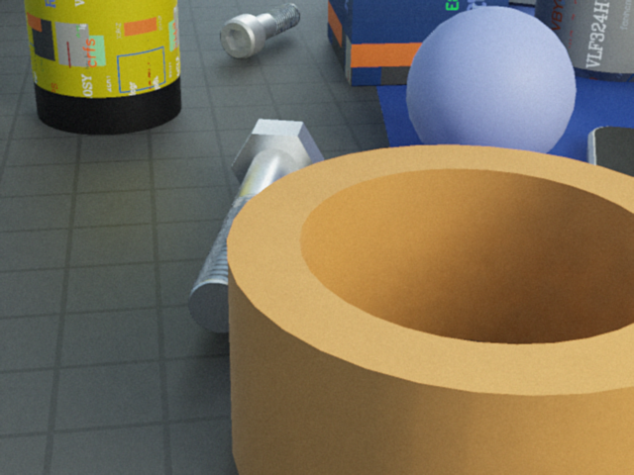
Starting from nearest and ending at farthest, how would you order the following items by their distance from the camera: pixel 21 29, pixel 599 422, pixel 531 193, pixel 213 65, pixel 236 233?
pixel 599 422 → pixel 236 233 → pixel 531 193 → pixel 213 65 → pixel 21 29

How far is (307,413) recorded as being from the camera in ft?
0.609

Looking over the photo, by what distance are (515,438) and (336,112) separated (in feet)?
0.853

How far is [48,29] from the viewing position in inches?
14.78

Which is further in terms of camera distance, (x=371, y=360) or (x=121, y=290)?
(x=121, y=290)

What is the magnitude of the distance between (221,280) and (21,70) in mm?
242

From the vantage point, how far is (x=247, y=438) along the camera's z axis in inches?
8.23

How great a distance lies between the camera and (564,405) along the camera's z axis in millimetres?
168

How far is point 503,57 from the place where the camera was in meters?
0.326

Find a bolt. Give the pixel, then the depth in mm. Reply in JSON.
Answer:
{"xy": [255, 31], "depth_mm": 466}

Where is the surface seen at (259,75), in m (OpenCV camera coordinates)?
(-0.025, -0.071, 0.454)

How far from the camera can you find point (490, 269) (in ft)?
0.847

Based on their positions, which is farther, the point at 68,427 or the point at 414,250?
the point at 414,250

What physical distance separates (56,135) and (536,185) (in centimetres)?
20.9

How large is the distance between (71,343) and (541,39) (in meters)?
0.176

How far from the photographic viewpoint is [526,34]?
1.087ft

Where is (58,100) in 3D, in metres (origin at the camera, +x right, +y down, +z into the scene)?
(-0.096, -0.051, 0.387)

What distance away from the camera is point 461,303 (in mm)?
264
